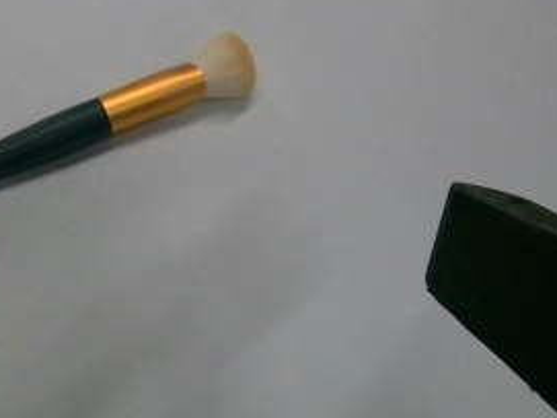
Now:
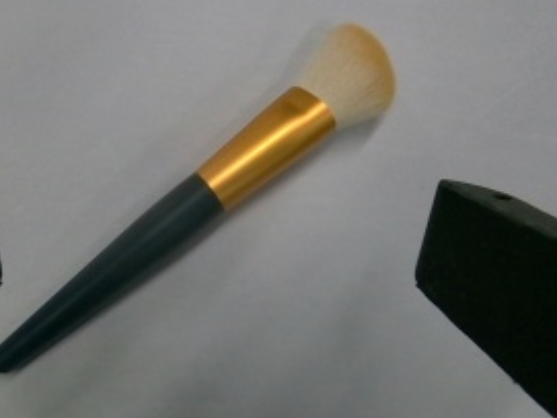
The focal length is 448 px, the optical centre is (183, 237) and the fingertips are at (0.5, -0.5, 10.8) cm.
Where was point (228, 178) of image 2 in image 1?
[119, 103]
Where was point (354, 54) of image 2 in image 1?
[228, 49]
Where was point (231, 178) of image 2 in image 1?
[121, 103]
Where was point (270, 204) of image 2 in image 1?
[154, 144]
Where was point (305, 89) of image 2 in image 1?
[191, 65]
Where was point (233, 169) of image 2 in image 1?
[124, 98]
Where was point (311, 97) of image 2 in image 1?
[192, 67]
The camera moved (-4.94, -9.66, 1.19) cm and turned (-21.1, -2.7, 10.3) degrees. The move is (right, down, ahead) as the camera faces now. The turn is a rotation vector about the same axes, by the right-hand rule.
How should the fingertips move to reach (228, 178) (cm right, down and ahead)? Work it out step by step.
In image 1: (119, 103)
Lens distortion: small
Without the rotation = (119, 103) rotated by (21.1, 2.7, -10.3) degrees = (86, -91)
Disparity in y = -91 - 178 = -269 px
Pixels from centre = -91 - 237 = -328 px
Depth = (focal length * move down - pixels from centre * move ahead) / disparity = (448 * (-9.66) - (-328) * 1.19) / (-269) = (-4327.68 - (-390.32)) / (-269) = -3937.36 / (-269) = 14.6 cm
Right of the camera = (x - centre x) * depth / focal length = (228 - 183) * 14.6 / 448 = 1.5 cm
Down from the camera = (y - centre y) * depth / focal length = (178 - 237) * 14.6 / 448 = -1.9 cm
Offset = (right, down, depth) - fingertips = (1.5, -1.9, 14.6) - (0.5, -0.5, 10.8) = (1.0, -1.4, 3.8) cm
Between the fingers? no
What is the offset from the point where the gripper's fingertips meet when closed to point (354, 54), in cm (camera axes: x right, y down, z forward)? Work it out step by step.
In image 1: (228, 49)
Lens distortion: small
Without the rotation = (228, 49) rotated by (21.1, 2.7, -10.3) degrees = (203, -204)
Disparity in y = -204 - 54 = -258 px
Pixels from centre = -204 - 237 = -441 px
Depth = (focal length * move down - pixels from centre * move ahead) / disparity = (448 * (-9.66) - (-441) * 1.19) / (-258) = (-4327.68 - (-524.79)) / (-258) = -3802.89 / (-258) = 14.7 cm
Right of the camera = (x - centre x) * depth / focal length = (354 - 183) * 14.7 / 448 = 5.6 cm
Down from the camera = (y - centre y) * depth / focal length = (54 - 237) * 14.7 / 448 = -6.0 cm
Offset = (right, down, depth) - fingertips = (5.6, -6.0, 14.7) - (0.5, -0.5, 10.8) = (5.1, -5.5, 3.9) cm
Between the fingers? no
